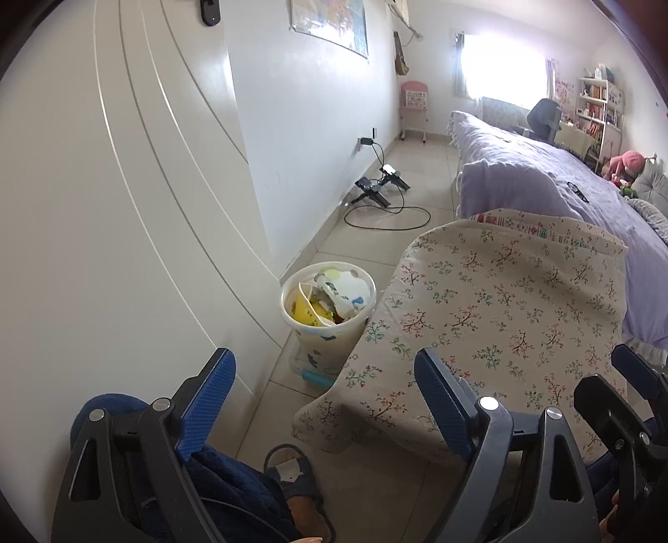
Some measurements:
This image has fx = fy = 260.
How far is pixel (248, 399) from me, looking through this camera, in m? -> about 0.579 meters
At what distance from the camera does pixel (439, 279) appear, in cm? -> about 47.8 centimeters
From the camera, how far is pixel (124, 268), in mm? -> about 242 millimeters
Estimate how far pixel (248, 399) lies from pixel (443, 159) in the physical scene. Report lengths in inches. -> about 97.2 inches
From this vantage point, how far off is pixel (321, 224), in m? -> about 1.119 meters
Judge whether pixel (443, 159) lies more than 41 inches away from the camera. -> yes
